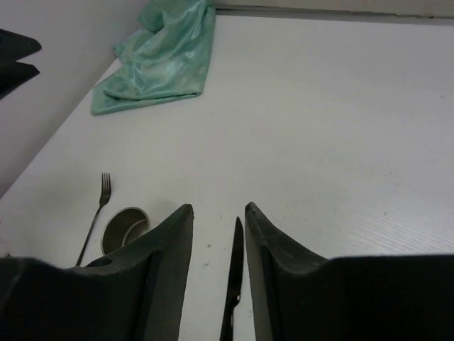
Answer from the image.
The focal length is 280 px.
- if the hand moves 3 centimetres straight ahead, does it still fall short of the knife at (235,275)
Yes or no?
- yes
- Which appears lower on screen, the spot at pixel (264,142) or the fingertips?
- The fingertips are lower in the image.
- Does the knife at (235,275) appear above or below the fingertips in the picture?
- In the picture, the knife at (235,275) is below the fingertips.
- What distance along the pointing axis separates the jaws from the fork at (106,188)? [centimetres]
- Approx. 23.9 centimetres.
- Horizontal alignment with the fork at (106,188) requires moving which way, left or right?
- Left, that's it.
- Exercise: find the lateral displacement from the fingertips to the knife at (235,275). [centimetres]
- My estimate is 1.6 centimetres right.
